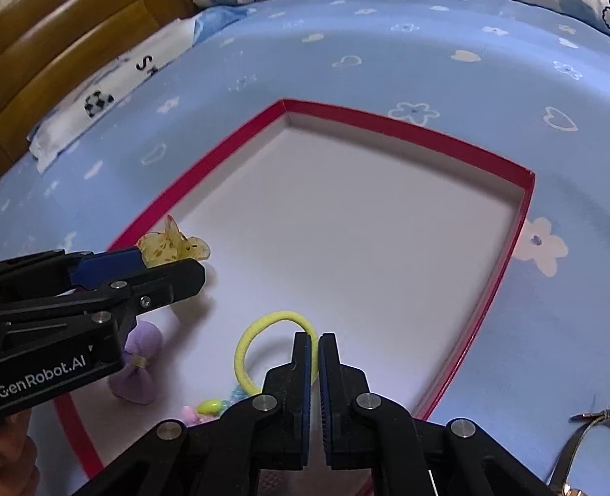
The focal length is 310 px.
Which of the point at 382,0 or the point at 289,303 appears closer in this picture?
the point at 289,303

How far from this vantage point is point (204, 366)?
6.08 inches

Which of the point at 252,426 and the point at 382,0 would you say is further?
the point at 382,0

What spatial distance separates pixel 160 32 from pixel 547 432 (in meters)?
1.260

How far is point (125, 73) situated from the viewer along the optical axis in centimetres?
58.1

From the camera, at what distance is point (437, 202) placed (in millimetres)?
179

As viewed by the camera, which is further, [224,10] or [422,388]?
[224,10]

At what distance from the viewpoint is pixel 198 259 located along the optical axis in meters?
0.166

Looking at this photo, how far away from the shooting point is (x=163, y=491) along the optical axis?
43 millimetres

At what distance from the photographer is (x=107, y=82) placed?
0.568m

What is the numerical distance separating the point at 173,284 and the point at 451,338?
135 millimetres

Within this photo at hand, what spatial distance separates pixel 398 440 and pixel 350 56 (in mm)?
402

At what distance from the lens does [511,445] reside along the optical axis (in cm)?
9.4

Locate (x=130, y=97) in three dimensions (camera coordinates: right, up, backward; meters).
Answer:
(-0.394, 0.343, -0.556)

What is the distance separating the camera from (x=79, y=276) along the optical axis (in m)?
0.133

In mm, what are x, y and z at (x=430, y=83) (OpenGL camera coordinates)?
(125, 167, -260)

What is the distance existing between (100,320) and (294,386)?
64 millimetres

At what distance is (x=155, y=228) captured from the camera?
21.3 cm

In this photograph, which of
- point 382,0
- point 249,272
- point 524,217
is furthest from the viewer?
point 382,0

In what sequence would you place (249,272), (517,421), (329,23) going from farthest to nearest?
(329,23) > (249,272) > (517,421)

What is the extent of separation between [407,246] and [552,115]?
0.211m

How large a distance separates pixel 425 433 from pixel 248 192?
0.660 feet

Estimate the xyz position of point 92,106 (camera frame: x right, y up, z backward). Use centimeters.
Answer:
(-50.6, 34.3, -54.9)
